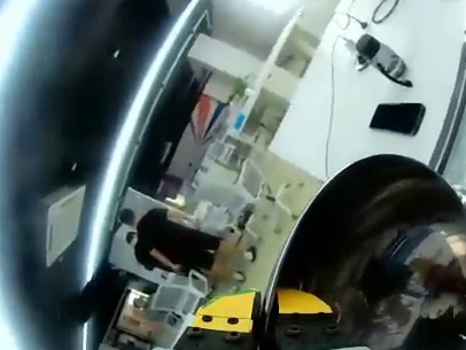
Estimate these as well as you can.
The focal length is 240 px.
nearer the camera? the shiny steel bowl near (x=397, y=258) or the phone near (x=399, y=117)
The shiny steel bowl is nearer.
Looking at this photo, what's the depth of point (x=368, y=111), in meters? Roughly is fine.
Approximately 0.6m.
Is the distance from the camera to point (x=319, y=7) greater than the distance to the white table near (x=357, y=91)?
yes
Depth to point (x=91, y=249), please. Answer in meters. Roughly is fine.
About 3.7m from the camera.
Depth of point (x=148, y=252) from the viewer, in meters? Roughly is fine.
2.7m, roughly.
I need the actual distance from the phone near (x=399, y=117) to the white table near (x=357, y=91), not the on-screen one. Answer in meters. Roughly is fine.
Approximately 0.3m.
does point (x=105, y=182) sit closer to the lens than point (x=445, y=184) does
no
